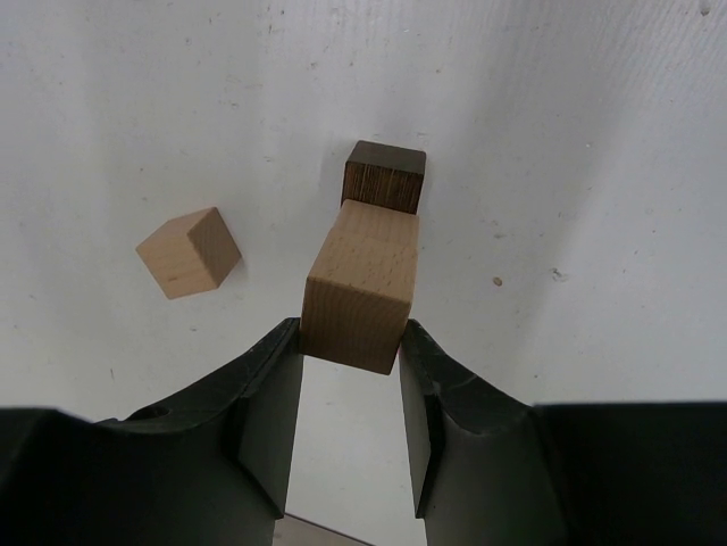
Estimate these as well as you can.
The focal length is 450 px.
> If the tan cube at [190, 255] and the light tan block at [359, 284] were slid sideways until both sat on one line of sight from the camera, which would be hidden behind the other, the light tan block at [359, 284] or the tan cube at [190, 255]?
the tan cube
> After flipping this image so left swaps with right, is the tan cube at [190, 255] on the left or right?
right
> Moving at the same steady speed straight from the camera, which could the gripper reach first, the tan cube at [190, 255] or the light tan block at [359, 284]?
the light tan block
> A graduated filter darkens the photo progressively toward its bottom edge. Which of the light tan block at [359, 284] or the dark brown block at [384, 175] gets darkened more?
the light tan block
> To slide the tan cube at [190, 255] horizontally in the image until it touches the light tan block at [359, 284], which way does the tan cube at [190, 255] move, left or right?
right
